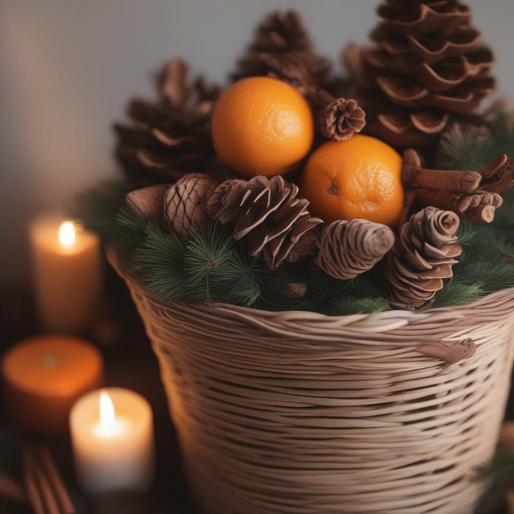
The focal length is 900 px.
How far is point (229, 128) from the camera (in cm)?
61.5
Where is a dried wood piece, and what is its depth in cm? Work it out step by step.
Position in the image: (460, 186)
Edge pixels: (402, 179), (511, 186)
Apparent size = sqrt((511 - 402)**2 + (186 - 179)**2) = 109 px
Actual size ~ 7.1 cm
Distance = focal length * actual size / apparent size = 900 * 7.1 / 109 = 58.6 cm
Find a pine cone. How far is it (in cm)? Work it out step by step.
Position in the image: (169, 129)
Edge pixels: (140, 184), (198, 77)
Apparent size = sqrt((198 - 140)**2 + (184 - 77)**2) = 122 px
Actual size ~ 9.9 cm
Distance = focal length * actual size / apparent size = 900 * 9.9 / 122 = 73.0 cm
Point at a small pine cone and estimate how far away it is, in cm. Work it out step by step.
Position in the image: (266, 218)
Edge pixels: (217, 188), (314, 245)
Apparent size = sqrt((314 - 217)**2 + (245 - 188)**2) = 113 px
Actual size ~ 7.2 cm
Distance = focal length * actual size / apparent size = 900 * 7.2 / 113 = 57.3 cm
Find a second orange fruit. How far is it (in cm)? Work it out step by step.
Position in the image: (354, 180)
Edge pixels: (301, 174), (402, 187)
Apparent size = sqrt((402 - 301)**2 + (187 - 174)**2) = 102 px
Actual size ~ 6.8 cm
Distance = focal length * actual size / apparent size = 900 * 6.8 / 102 = 60.0 cm
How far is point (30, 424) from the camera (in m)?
0.789
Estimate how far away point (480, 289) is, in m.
0.602
